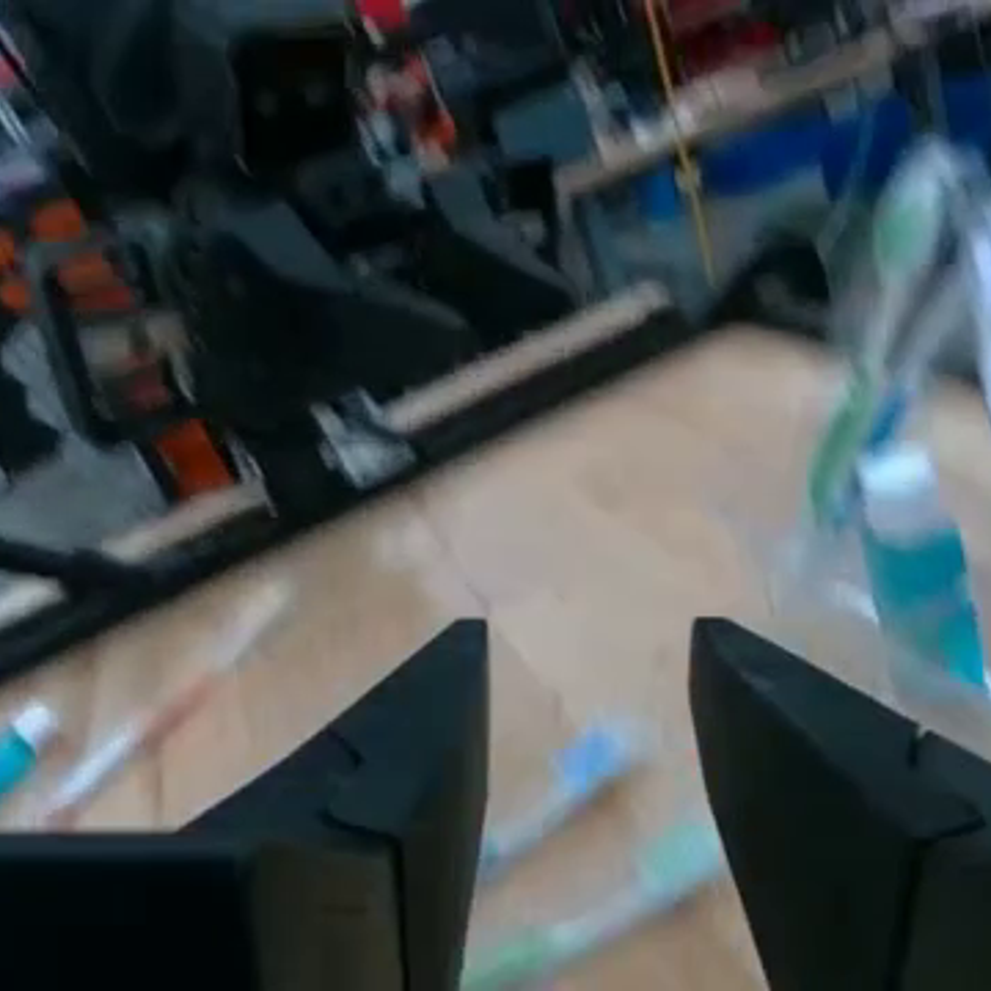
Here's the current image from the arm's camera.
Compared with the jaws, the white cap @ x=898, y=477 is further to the right in the image.
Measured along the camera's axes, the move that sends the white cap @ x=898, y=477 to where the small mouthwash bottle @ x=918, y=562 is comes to 1 centimetre to the right, 3 centimetres down and 0 centimetres forward.
